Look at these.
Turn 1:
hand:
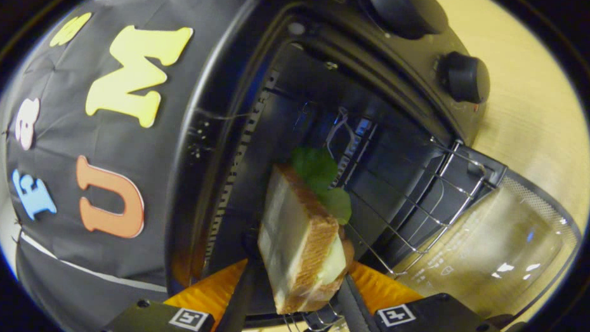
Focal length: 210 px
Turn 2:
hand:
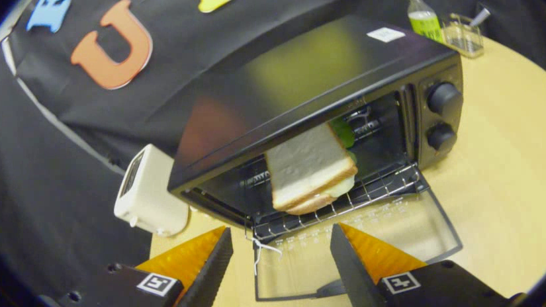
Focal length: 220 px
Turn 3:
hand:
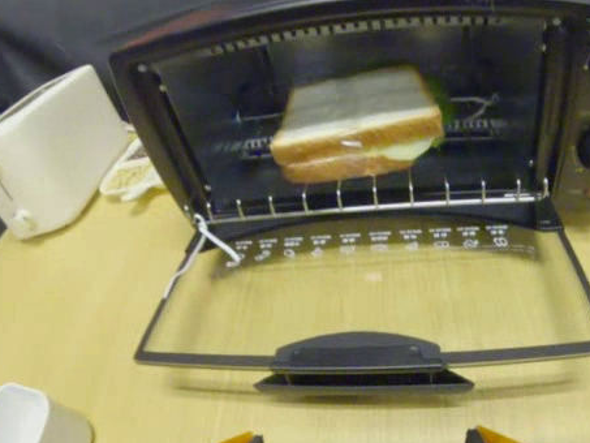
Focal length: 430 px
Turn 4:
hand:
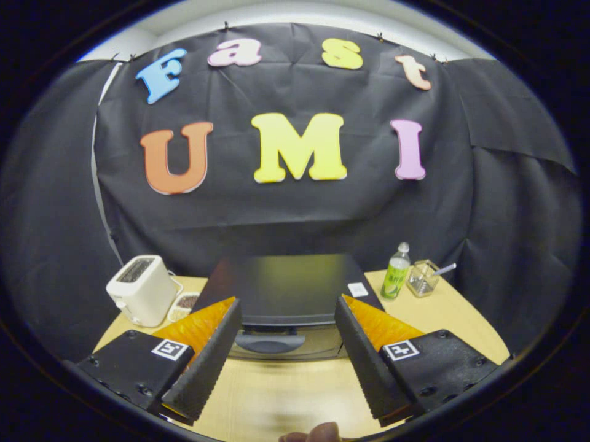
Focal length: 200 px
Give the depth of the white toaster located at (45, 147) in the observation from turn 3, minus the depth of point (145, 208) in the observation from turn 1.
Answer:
-0.123 meters.
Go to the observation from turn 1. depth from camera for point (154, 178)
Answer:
0.511 meters.
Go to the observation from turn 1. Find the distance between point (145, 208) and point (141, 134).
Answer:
0.263 meters.
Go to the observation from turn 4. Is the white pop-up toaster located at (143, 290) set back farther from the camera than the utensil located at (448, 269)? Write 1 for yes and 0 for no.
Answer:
0
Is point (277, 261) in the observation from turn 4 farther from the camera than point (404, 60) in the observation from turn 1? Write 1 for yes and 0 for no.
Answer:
1
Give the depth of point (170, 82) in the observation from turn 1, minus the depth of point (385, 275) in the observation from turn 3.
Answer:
0.185 meters.
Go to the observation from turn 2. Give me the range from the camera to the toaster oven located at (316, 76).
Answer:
0.185 meters.
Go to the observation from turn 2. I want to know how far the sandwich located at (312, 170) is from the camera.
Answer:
0.233 meters.
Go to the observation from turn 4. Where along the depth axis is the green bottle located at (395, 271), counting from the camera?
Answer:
0.460 meters.
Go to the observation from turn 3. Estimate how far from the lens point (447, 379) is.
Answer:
0.179 meters.
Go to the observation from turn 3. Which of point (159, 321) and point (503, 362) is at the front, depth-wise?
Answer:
Point (503, 362).
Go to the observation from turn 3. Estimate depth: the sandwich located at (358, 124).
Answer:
0.249 meters.
